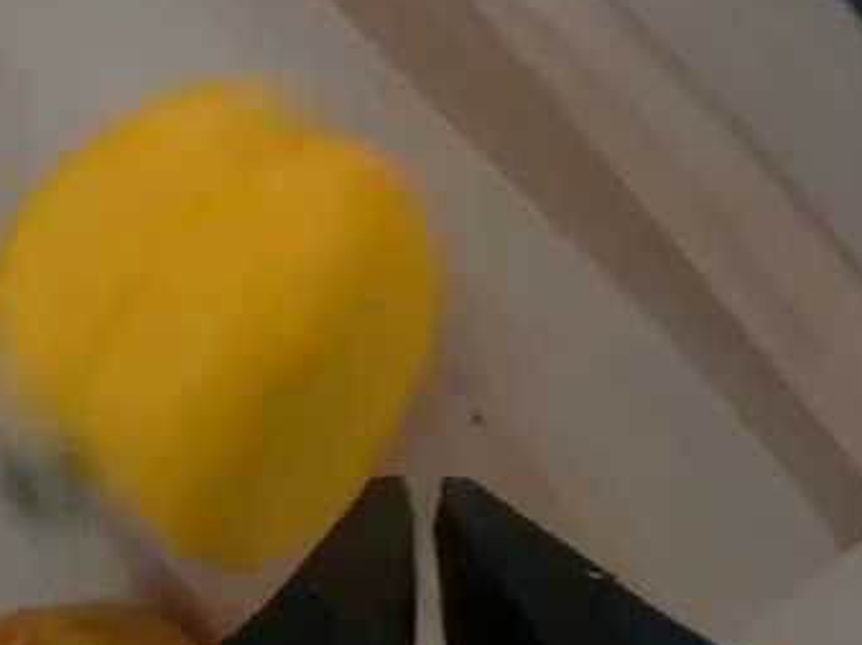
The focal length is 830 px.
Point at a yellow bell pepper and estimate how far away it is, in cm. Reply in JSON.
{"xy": [210, 286], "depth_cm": 12.2}
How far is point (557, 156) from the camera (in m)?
0.190
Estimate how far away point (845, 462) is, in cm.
17.5
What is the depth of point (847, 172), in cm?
18.0
